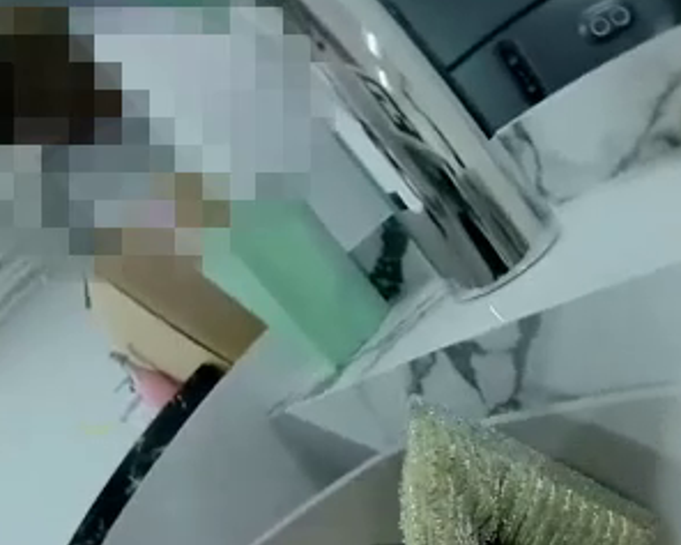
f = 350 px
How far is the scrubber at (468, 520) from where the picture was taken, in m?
About 0.08 m
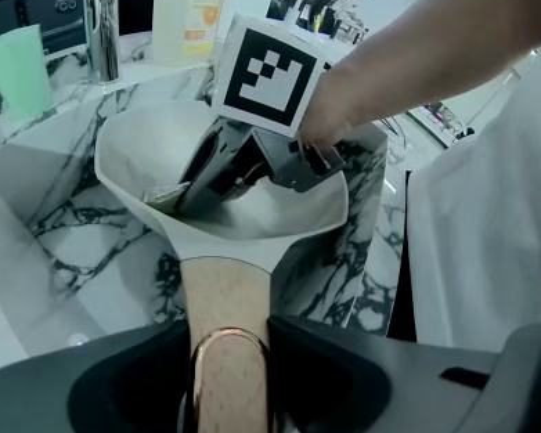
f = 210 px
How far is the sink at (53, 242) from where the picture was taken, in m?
About 0.18 m
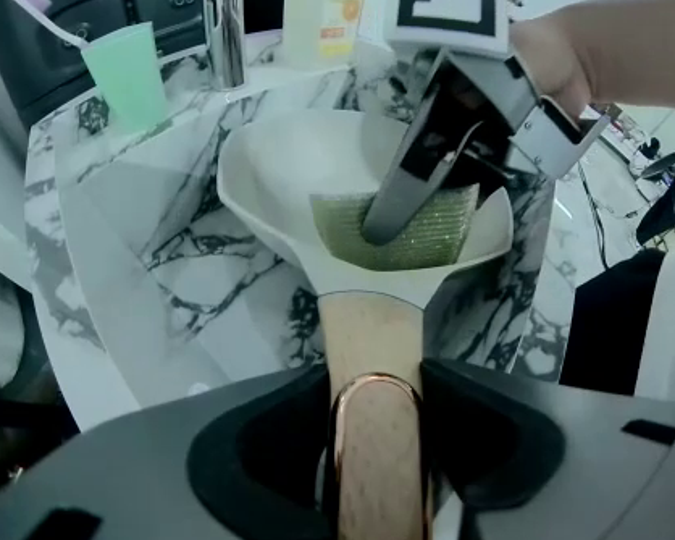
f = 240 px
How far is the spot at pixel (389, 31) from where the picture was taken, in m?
About 0.09 m
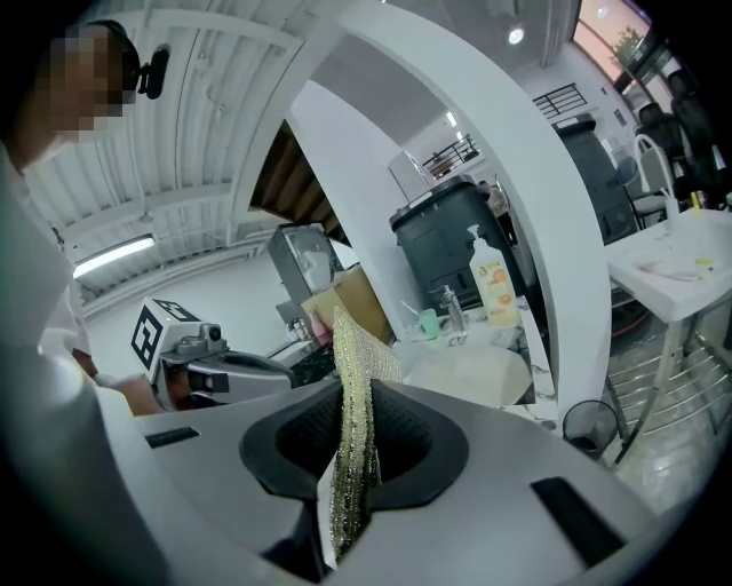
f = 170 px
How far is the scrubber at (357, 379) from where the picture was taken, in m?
About 0.10 m
